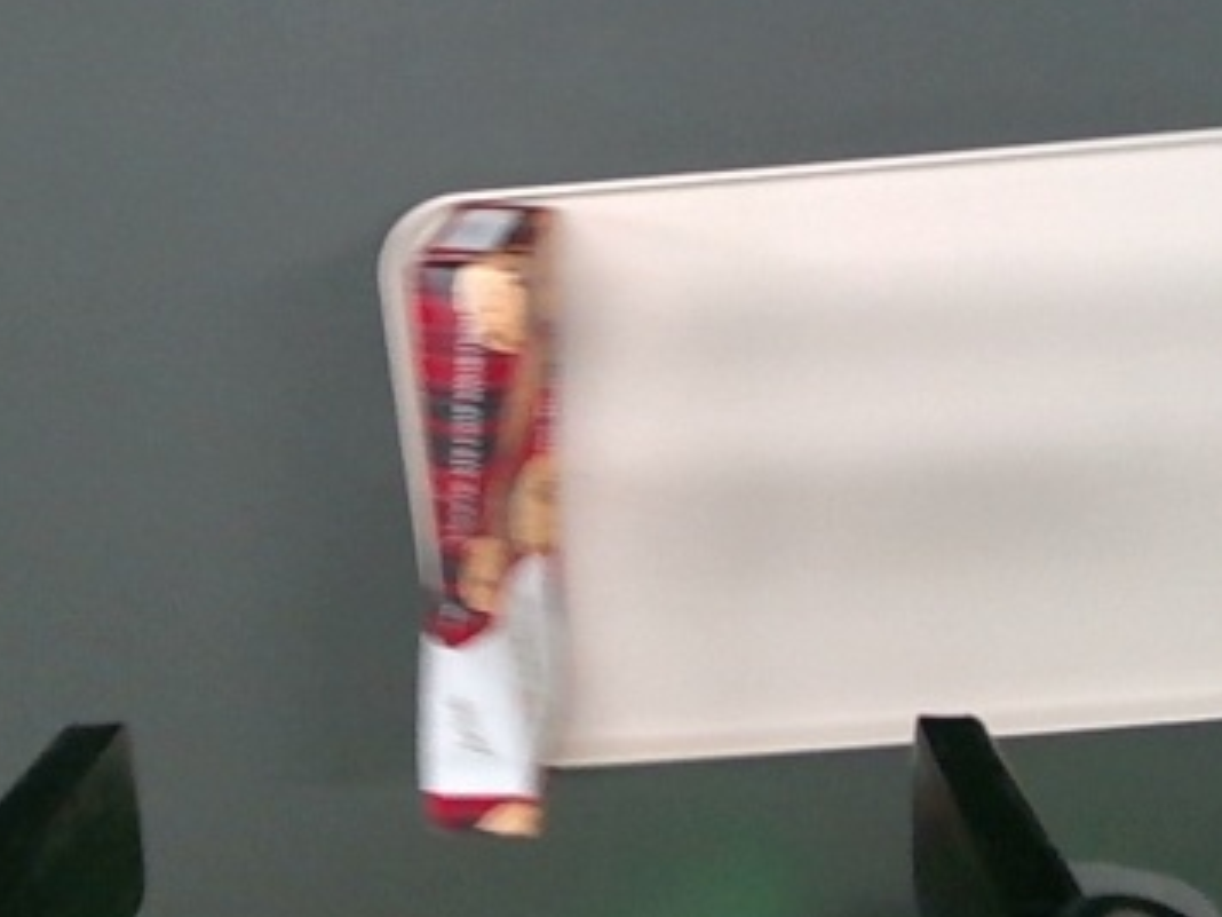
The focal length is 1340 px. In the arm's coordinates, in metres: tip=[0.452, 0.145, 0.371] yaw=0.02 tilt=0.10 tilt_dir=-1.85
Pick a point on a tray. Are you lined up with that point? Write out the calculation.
Tray: at (949, 455)
Where the gripper would land: (603, 196)
Error right in the image ≈ 0.136 m
Error up in the image ≈ -0.106 m
Image right, in the arm's axes = (cos(yaw), sin(yaw)) = (cos(0.02), sin(0.02)) = (1.000, 0.020)
Image up, in the arm's axes = (-sin(yaw), cos(yaw)) = (-0.020, 1.000)
Move = error right × image right + error up × image up = 0.136 × (1.000, 0.020) + (-0.106) × (-0.020, 1.000) = (0.138, -0.103) m
New position = tip + move = (0.452, 0.145) + (0.138, -0.103) = (0.590, 0.042) m
Distance to move = √(0.138² + (-0.103)²) = 0.172 m
Lined up (within 0.02 m)? 0.172 ≥ 0.02, so no
